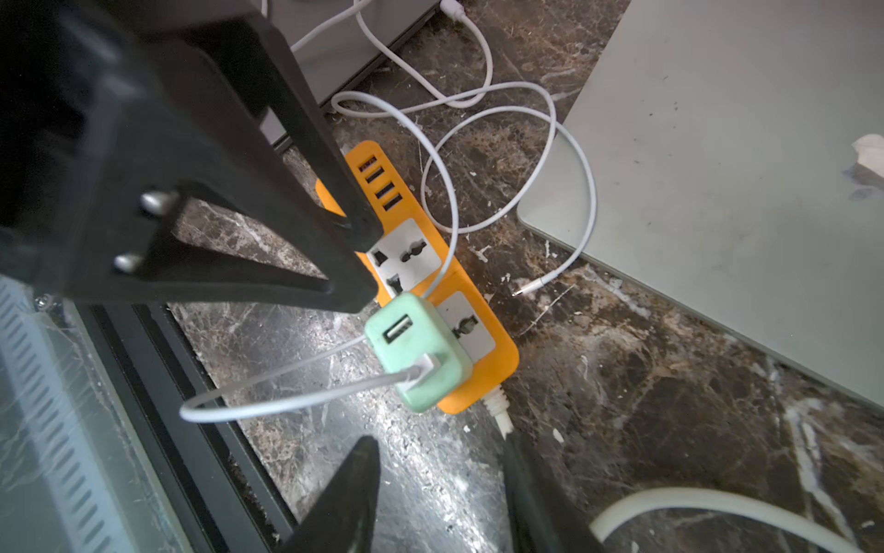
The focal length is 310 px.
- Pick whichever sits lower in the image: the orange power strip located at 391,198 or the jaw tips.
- the jaw tips
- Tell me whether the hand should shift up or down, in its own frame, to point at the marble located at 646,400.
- down
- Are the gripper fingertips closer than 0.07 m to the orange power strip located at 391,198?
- no
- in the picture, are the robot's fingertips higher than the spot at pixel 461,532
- yes
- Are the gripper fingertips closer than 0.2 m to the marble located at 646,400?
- yes
